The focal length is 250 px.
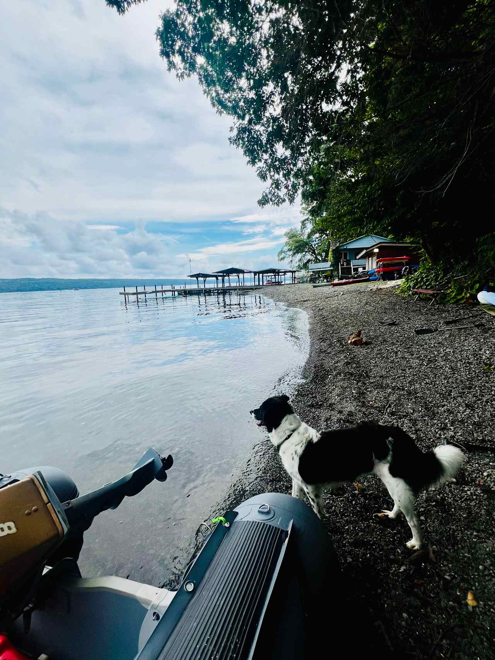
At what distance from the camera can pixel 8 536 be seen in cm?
101

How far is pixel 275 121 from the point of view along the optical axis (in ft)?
27.6

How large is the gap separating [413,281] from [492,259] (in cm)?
558

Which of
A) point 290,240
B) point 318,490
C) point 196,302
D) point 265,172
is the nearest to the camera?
point 318,490

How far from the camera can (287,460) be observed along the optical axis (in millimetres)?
2625

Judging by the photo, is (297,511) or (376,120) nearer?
(297,511)

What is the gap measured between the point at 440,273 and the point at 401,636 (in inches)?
567

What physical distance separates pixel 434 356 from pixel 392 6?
6.64 metres

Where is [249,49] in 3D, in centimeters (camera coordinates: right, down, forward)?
(6, -745, 675)

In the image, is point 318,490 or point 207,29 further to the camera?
point 207,29

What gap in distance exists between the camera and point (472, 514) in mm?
2424

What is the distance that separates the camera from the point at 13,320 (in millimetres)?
29531

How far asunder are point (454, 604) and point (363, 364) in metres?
5.53

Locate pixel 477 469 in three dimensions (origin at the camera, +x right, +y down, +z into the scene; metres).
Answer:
(2.60, 1.58, 2.88)

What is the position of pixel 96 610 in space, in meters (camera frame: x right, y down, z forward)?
(-0.74, 1.37, 1.24)

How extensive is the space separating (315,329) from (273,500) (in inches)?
482

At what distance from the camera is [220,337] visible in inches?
591

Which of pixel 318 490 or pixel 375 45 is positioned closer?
pixel 318 490

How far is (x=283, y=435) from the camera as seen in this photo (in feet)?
8.99

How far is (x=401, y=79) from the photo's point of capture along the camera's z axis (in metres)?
5.17

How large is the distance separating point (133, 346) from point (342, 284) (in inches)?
988

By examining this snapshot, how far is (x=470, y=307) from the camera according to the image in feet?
30.2

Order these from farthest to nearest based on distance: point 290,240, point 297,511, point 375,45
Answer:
point 290,240
point 375,45
point 297,511
